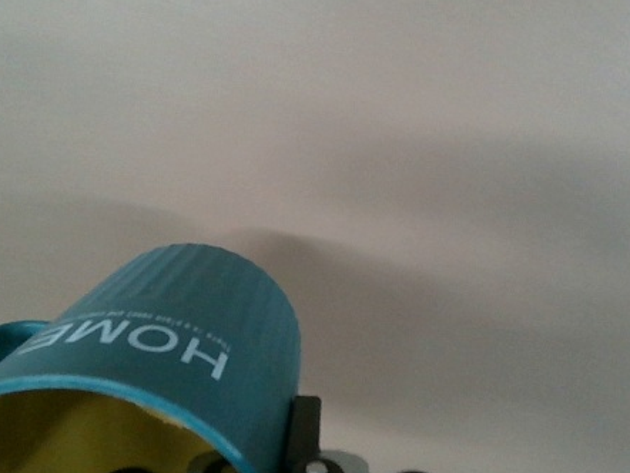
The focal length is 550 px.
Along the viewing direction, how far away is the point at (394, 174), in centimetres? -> 24.2
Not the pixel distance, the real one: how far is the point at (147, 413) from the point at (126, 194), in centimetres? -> 10.2
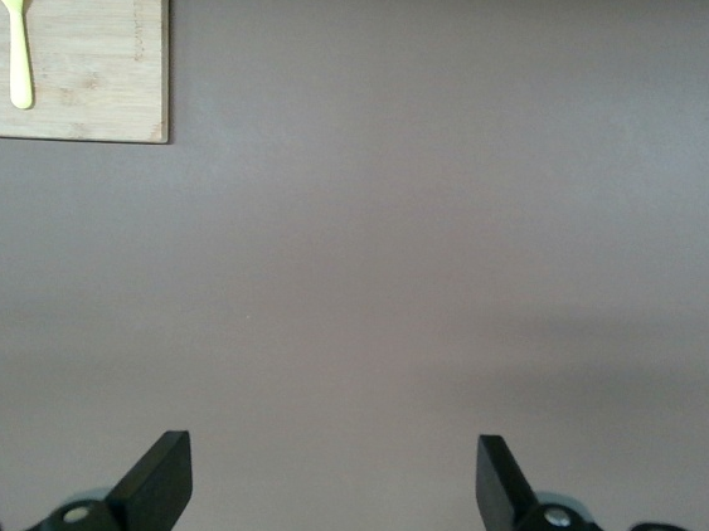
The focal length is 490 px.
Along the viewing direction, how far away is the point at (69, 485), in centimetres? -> 64.1
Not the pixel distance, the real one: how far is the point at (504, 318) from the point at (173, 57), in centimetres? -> 49.3
